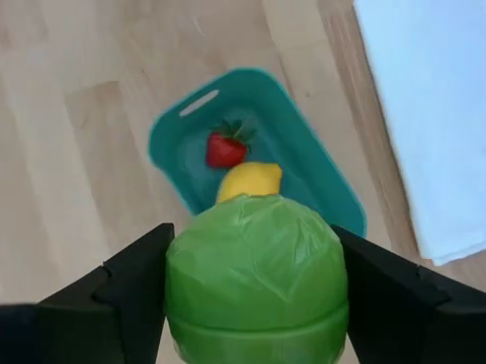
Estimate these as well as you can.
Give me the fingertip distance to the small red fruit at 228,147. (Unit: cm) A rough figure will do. 15 centimetres
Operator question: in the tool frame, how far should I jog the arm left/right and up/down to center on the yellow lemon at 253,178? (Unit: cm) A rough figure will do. right: 1 centimetre / down: 2 centimetres
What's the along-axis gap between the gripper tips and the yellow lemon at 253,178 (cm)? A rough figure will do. 13 centimetres
